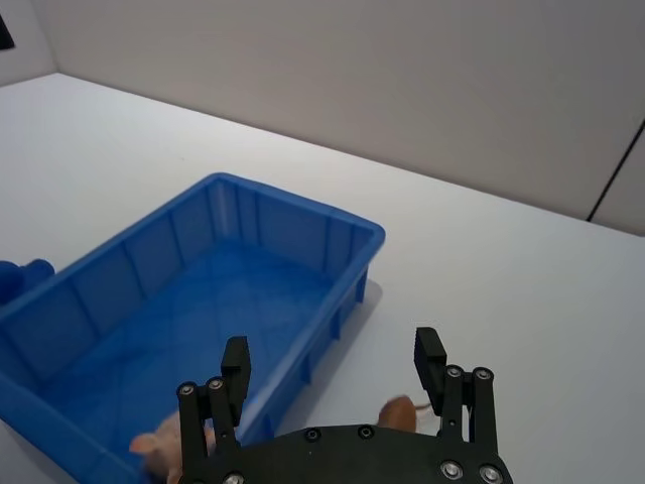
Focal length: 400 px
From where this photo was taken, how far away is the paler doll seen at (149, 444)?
around 0.169 meters

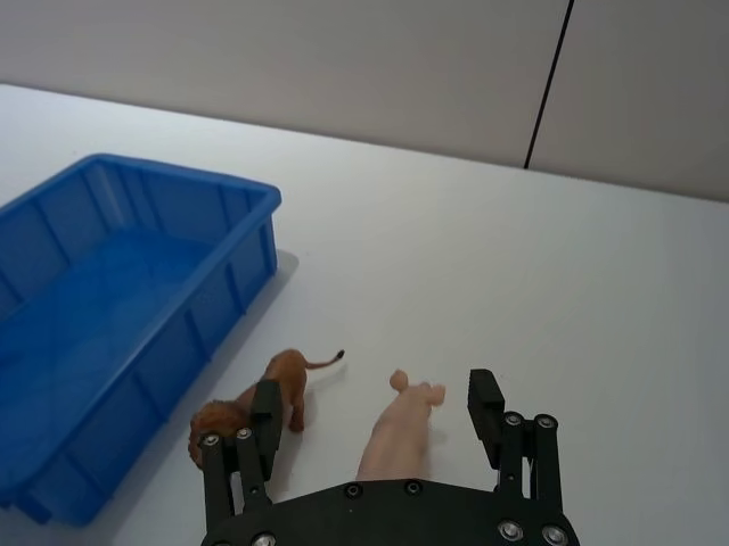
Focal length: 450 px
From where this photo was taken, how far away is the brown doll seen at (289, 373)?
around 0.240 meters

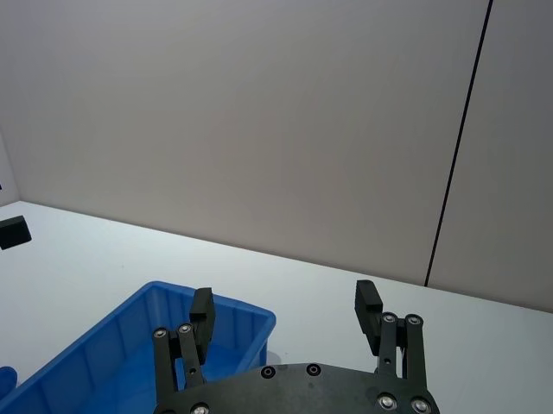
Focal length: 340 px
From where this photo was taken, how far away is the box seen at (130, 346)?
around 0.405 meters

